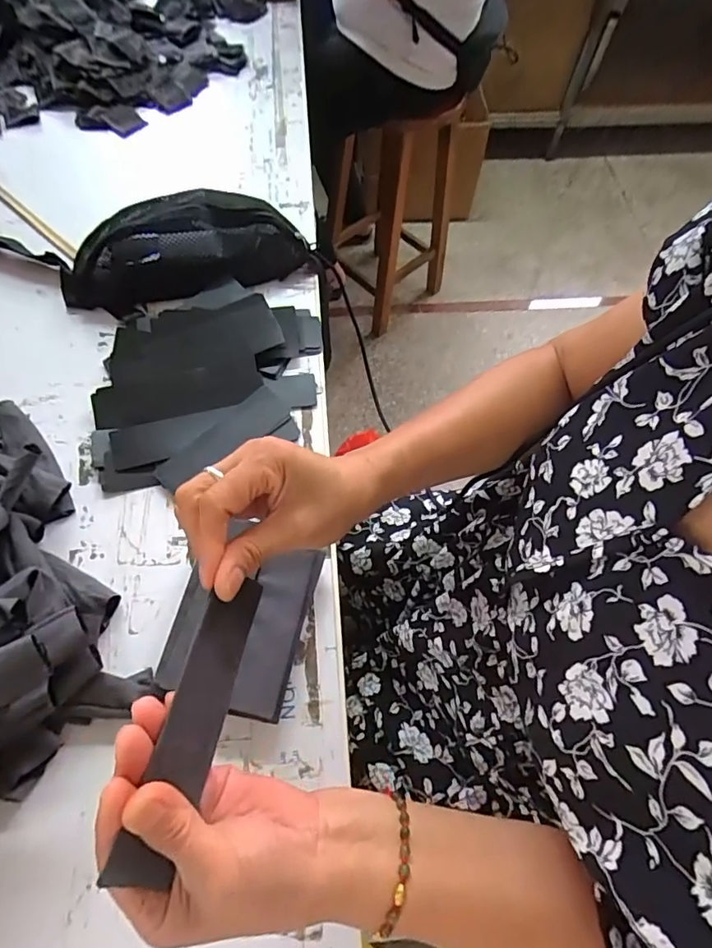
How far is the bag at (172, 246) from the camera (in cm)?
64.0
